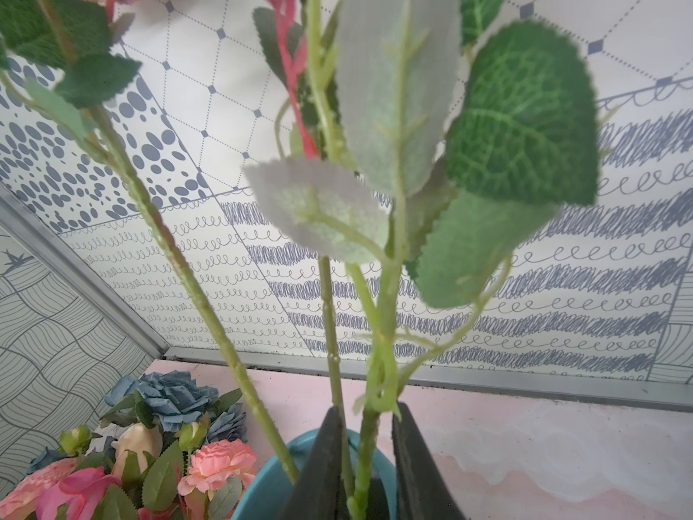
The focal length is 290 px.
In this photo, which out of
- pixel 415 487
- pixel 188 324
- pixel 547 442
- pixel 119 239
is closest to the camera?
pixel 415 487

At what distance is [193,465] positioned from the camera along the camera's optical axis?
0.302 m

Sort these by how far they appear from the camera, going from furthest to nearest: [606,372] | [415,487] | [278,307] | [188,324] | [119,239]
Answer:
1. [188,324]
2. [119,239]
3. [278,307]
4. [606,372]
5. [415,487]

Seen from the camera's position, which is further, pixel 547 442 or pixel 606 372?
pixel 606 372

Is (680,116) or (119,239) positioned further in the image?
(119,239)

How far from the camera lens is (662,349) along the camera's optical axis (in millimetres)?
256

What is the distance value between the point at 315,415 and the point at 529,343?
270mm

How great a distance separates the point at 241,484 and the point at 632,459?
35.4cm

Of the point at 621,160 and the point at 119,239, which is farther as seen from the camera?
the point at 119,239

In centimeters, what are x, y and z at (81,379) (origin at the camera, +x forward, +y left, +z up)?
(55.3, 47.3, -20.0)

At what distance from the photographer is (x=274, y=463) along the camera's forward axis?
128mm

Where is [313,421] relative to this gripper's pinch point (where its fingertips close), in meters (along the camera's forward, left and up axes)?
(0.281, 0.047, -0.142)

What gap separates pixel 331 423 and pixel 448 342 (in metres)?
0.279

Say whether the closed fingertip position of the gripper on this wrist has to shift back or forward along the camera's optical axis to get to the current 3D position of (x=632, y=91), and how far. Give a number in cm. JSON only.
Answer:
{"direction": "forward", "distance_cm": 6.6}

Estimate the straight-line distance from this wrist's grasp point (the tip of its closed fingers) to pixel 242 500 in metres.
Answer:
0.068

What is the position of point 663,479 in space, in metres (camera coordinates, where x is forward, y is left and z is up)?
(0.221, -0.255, -0.165)

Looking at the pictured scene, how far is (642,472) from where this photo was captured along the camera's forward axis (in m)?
0.228

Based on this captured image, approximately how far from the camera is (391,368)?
8.4 cm

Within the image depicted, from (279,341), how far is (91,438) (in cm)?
24.8

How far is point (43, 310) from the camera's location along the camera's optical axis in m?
0.518

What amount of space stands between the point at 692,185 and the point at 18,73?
607mm

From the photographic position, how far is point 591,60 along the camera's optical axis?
0.161 meters

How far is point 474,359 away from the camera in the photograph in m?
0.352

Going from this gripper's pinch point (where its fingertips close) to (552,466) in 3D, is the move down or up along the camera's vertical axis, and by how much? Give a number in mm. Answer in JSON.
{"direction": "down", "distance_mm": 124}

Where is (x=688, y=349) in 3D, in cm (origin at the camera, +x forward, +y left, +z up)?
(24.8, -31.2, -7.7)

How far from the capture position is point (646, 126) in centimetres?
16.8

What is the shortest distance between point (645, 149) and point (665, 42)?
57mm
